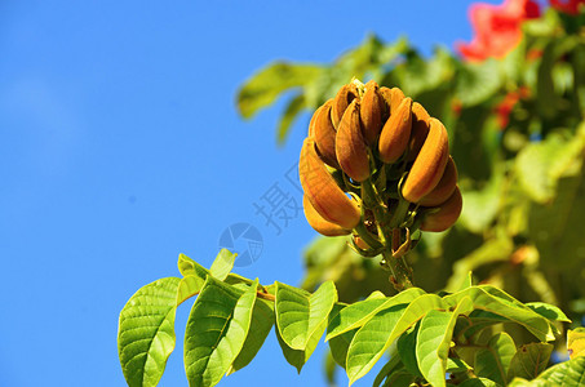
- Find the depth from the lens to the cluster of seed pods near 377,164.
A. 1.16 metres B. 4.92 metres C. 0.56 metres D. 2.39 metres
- C. 0.56 metres
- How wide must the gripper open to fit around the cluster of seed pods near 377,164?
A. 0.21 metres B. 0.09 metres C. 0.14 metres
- B. 0.09 metres
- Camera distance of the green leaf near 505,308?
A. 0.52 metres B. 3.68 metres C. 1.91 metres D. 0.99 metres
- A. 0.52 metres
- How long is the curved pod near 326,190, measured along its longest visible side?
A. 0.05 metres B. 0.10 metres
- A. 0.05 metres
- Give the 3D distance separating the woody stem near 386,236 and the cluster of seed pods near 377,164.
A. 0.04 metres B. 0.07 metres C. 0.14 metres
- A. 0.04 metres
